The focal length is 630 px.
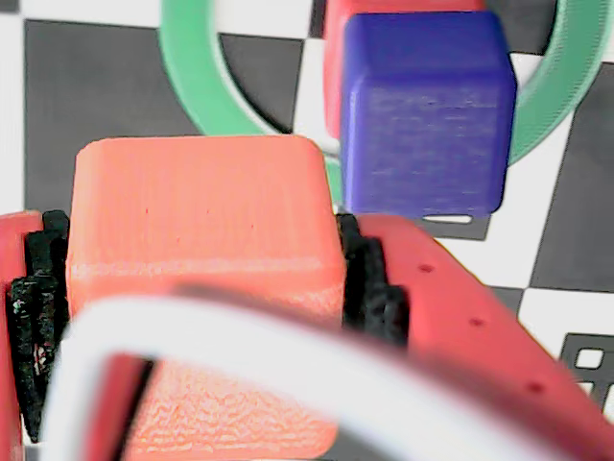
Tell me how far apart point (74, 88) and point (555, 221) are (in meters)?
0.16

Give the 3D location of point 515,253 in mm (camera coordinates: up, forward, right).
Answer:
(-9, 217, 65)

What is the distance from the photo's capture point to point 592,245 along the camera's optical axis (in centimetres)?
21.8

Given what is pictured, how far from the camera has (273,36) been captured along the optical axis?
0.611 ft

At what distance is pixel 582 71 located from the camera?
0.19 metres

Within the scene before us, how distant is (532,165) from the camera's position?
0.20 m

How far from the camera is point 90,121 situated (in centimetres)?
19.3

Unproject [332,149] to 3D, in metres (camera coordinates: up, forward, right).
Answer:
(0.025, 0.200, 0.001)

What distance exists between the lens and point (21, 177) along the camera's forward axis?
19.9cm

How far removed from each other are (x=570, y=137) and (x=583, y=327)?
7.5 centimetres

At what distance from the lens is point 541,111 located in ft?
0.65

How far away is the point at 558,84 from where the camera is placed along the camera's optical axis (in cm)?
19.4

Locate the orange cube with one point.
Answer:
(200,220)

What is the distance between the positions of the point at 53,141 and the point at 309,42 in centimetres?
8.7

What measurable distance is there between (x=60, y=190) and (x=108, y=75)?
0.138ft
